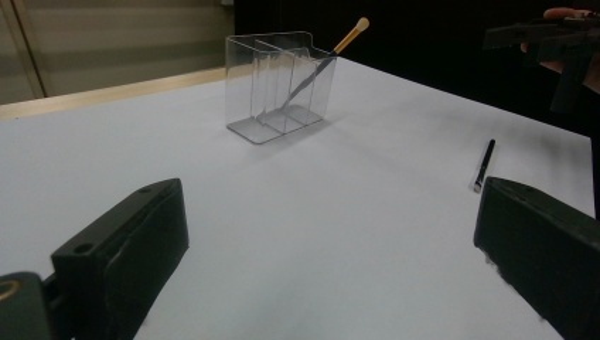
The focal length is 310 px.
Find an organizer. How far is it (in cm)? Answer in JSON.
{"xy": [280, 70], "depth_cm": 31.0}
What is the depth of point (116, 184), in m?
0.256
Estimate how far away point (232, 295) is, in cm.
18.9
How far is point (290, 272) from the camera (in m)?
0.208
